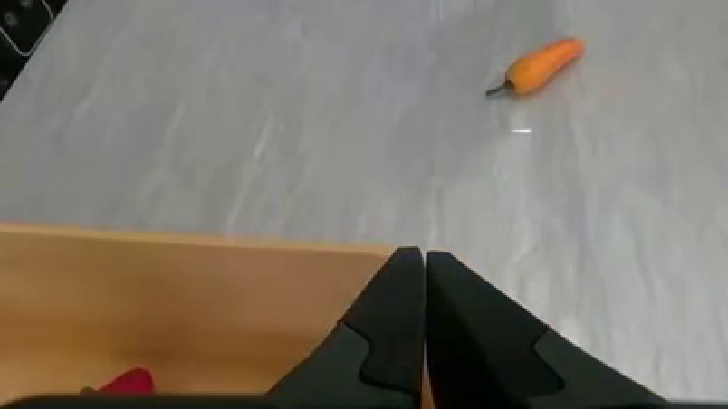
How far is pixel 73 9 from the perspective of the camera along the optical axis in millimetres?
373

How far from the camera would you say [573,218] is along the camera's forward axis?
0.256 m

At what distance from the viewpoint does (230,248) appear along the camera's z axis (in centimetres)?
16.4

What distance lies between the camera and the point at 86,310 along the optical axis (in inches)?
7.79

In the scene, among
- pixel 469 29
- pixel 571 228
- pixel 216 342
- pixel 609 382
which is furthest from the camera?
pixel 469 29

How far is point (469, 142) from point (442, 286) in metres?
0.206

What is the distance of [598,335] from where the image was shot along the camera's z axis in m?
0.226

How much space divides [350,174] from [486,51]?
111 mm

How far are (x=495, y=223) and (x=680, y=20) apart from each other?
0.179m

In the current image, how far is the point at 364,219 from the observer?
265 mm

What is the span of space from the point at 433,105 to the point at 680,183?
0.396 feet

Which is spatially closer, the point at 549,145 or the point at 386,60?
the point at 549,145

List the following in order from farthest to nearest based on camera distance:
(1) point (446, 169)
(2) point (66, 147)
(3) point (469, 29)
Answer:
1. (3) point (469, 29)
2. (2) point (66, 147)
3. (1) point (446, 169)

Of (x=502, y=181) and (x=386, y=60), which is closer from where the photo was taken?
(x=502, y=181)

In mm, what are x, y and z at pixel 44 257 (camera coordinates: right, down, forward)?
(-96, 16, 179)

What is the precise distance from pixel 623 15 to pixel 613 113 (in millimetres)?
81

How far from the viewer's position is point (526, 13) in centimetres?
33.9

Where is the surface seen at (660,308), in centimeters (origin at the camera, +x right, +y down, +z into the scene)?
(11.6, 4.0, 23.0)

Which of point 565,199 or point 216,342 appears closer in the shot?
point 216,342

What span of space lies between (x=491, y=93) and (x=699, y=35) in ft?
0.411

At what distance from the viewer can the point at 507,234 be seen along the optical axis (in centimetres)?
25.5

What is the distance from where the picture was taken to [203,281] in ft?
0.583

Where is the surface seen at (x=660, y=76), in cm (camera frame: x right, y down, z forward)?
(15.5, -6.7, 30.1)
